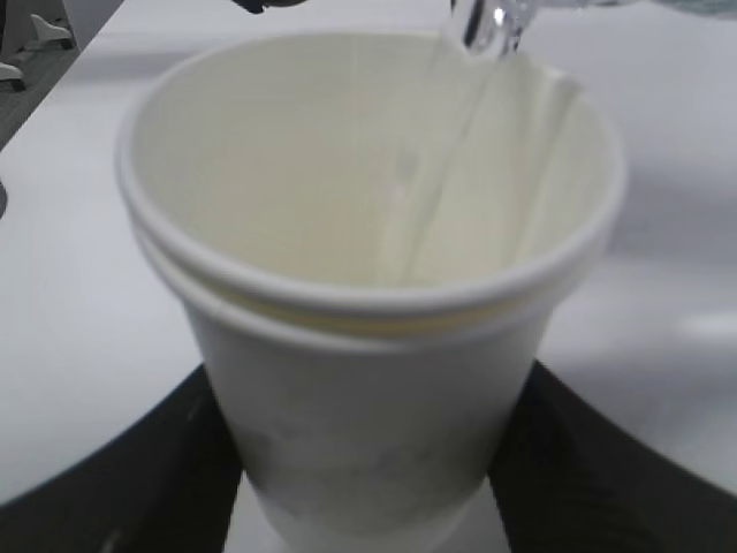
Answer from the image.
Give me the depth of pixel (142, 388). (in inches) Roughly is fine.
8 in
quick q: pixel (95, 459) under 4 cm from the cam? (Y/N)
N
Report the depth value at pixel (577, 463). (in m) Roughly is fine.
0.07 m
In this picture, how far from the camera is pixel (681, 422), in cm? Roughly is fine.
18 cm
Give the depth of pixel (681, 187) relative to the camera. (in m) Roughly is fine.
0.29 m
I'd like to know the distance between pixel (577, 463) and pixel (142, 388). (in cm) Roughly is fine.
16 cm
